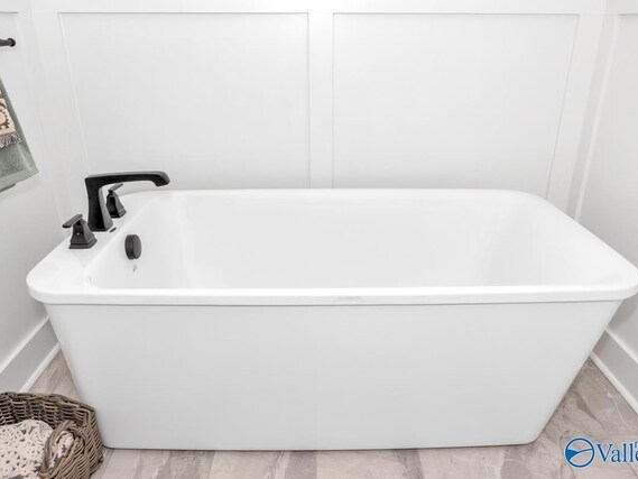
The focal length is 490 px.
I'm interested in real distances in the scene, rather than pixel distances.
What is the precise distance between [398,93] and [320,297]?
987 millimetres

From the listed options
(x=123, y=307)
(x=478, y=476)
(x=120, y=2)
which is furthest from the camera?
(x=120, y=2)

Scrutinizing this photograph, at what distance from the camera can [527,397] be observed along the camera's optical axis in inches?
51.2

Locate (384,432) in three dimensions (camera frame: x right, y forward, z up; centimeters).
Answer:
(18, 136, -54)

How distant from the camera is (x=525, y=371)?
1.25m

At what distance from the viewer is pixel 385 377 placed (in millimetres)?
1241

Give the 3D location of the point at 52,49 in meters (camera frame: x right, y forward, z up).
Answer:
(-0.92, 1.70, 0.66)

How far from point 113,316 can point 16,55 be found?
1.03m

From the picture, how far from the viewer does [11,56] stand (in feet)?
5.14

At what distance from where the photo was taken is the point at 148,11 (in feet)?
5.40

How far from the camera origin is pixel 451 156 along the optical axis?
73.6 inches

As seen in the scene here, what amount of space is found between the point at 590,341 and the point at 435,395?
1.33ft

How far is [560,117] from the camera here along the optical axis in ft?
5.99

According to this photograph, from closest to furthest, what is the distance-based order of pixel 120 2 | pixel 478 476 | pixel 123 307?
pixel 123 307, pixel 478 476, pixel 120 2

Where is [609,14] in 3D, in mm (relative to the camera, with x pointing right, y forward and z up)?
(989, 1658, 768)

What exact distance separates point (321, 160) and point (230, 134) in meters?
0.35

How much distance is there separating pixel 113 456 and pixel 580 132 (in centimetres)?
193

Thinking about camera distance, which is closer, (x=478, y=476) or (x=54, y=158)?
(x=478, y=476)

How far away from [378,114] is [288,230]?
54 cm

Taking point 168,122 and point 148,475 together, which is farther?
point 168,122

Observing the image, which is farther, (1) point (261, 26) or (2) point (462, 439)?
(1) point (261, 26)

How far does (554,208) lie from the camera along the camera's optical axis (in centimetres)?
161

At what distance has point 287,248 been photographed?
1.78 meters
